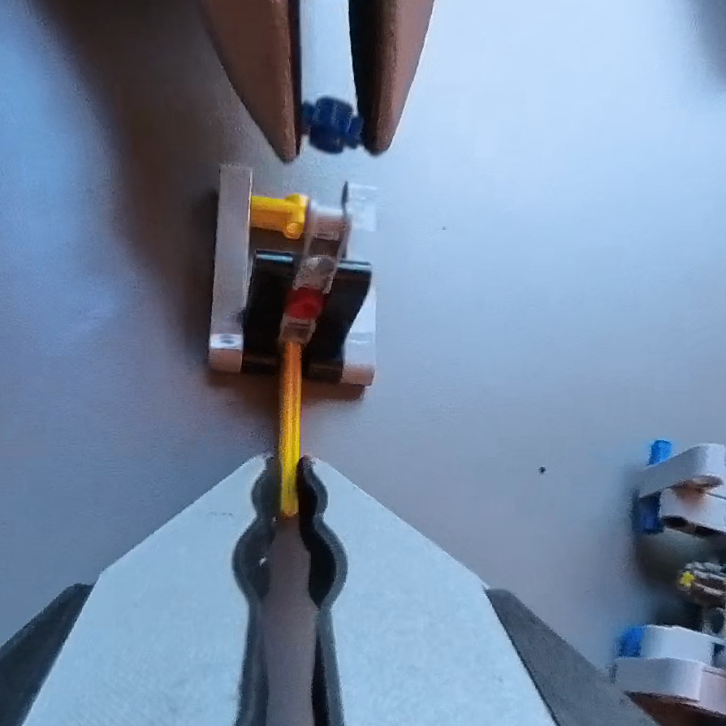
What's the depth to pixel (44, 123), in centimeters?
18 cm
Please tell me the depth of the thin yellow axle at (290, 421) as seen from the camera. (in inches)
6 in
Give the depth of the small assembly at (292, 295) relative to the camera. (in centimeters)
14 cm
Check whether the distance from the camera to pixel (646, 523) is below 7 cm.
nope
